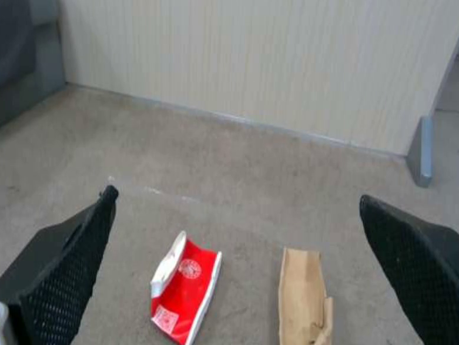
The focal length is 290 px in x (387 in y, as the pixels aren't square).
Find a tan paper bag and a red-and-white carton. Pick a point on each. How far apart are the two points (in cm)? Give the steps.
Tan paper bag: pixel (302, 318), depth ≈ 43.9 cm
Red-and-white carton: pixel (187, 292), depth ≈ 47.9 cm
Gap across the image ≈ 18.0 cm
Depth gap = 47.9 − 43.9 = 4.0 cm
Distance = √(gap across the image² + depth gap²) = √(18.0² + 4.0²) = 18.4 cm
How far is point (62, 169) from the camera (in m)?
0.721
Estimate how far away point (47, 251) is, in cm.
8.7
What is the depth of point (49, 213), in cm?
60.5
